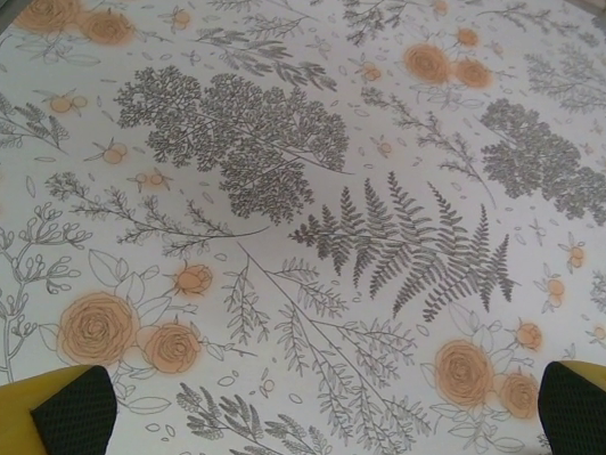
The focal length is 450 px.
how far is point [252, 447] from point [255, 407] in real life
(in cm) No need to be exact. Just about 2 centimeters.
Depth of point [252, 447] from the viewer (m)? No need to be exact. Approximately 0.24 meters.
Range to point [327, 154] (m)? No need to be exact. About 0.31 meters from the camera.
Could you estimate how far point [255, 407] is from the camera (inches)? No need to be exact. Its depth is about 10 inches.
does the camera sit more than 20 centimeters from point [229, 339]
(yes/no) yes
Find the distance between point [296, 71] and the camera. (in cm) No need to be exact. I'd say 33 centimeters.
